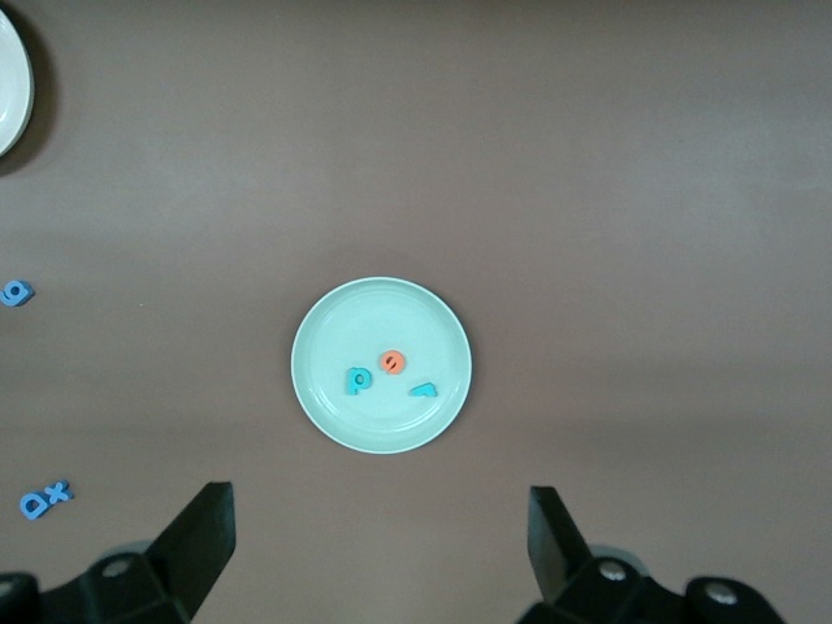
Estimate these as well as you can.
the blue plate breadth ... 20 centimeters.
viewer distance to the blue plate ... 57 centimeters.
